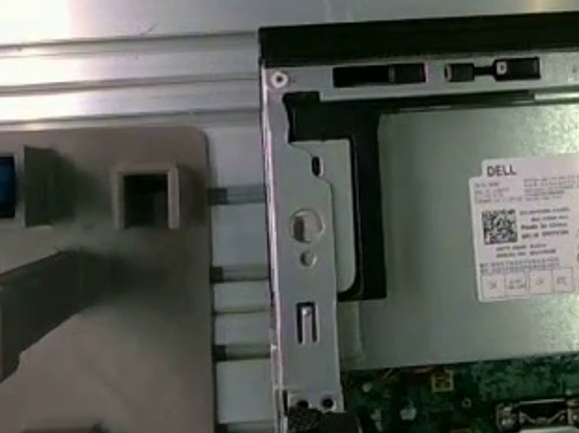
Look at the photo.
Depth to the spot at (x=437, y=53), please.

Somewhere near 21.0 centimeters.

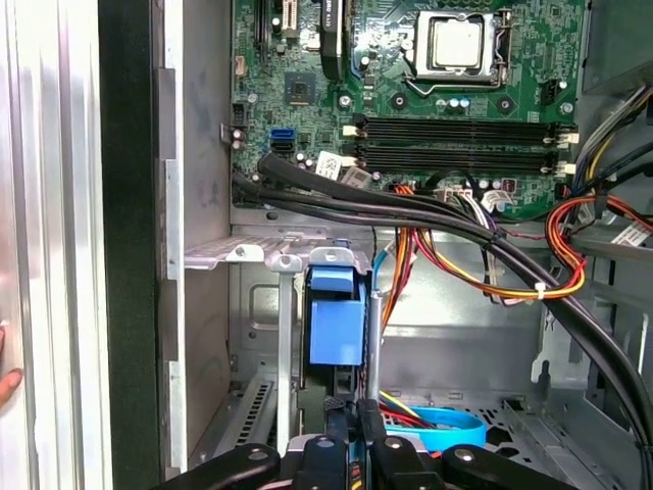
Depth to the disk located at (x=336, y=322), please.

Somewhere near 16.4 centimeters.

